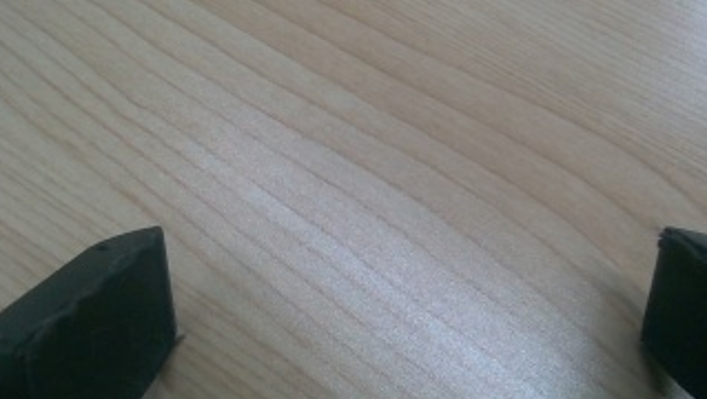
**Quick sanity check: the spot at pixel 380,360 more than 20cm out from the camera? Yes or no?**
No.

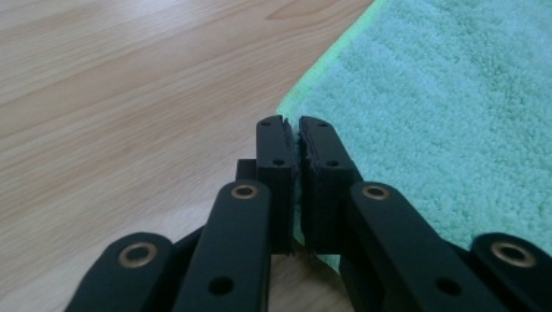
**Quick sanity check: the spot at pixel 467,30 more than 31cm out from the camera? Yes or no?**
No.

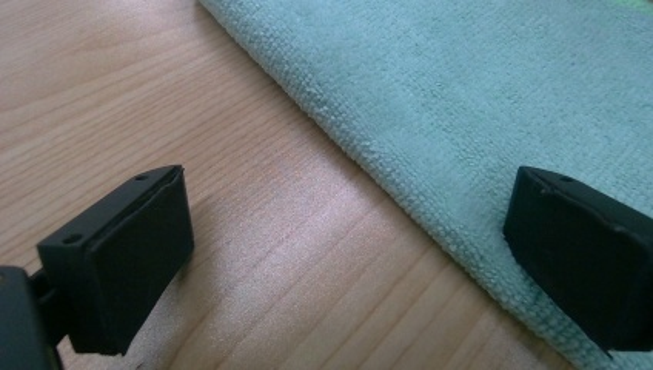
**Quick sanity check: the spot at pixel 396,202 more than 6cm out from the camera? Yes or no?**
Yes.

